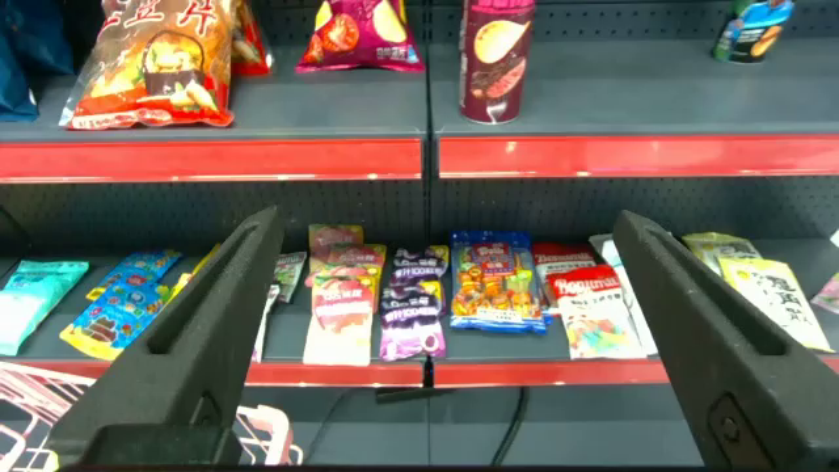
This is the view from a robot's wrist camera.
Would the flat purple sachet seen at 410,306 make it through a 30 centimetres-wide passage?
yep
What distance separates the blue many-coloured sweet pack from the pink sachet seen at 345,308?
27.2 centimetres
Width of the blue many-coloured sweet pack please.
14.8 centimetres
